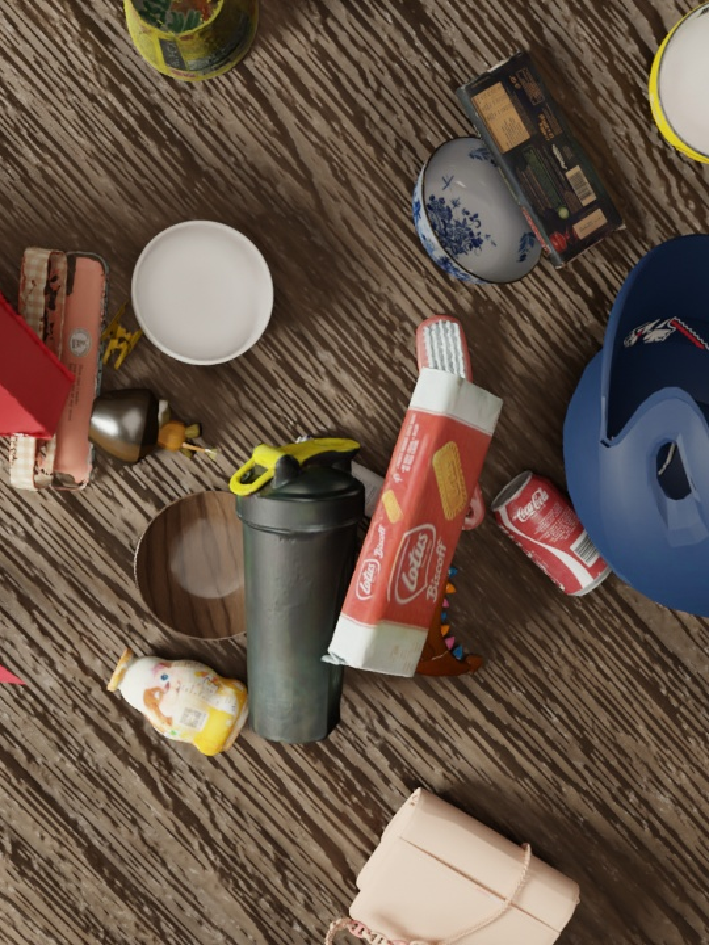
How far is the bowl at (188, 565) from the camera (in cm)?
94.5
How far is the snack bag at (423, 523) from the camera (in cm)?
88.1
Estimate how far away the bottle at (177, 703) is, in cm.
94.8
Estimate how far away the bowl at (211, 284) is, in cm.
90.2
